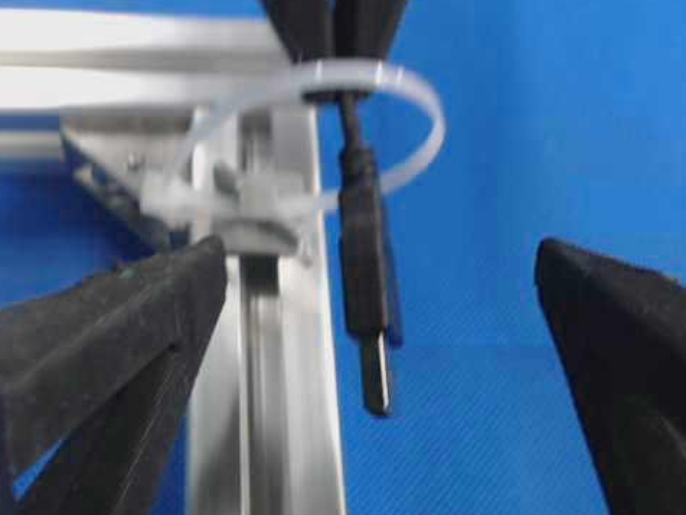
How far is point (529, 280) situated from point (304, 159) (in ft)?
0.224

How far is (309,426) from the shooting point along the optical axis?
18.2 centimetres

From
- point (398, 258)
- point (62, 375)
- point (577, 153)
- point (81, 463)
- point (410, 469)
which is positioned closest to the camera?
point (62, 375)

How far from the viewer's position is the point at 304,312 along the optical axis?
192mm

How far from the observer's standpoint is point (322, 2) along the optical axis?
6.33 inches

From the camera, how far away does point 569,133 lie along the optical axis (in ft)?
0.855

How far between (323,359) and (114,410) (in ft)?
0.219

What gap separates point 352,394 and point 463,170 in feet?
0.239

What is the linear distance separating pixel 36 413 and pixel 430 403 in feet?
0.447

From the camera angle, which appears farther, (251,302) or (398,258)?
(398,258)

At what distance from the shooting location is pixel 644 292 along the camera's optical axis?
11.5cm

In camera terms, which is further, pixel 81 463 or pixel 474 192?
pixel 474 192

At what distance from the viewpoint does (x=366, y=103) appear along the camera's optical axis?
0.838 ft

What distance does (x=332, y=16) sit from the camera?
6.47 inches

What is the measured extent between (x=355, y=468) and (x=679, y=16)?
7.29 inches

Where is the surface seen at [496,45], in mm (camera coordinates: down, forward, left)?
(-64, 274, -46)

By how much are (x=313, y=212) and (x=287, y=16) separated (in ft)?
0.157

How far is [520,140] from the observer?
0.257 meters

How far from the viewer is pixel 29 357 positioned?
3.56 inches

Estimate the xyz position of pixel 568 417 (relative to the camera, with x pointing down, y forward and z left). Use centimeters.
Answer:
(3.8, 21.6, -5.3)

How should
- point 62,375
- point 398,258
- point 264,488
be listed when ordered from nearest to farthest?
point 62,375 < point 264,488 < point 398,258

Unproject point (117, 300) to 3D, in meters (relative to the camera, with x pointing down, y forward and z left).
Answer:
(0.005, 0.113, 0.027)
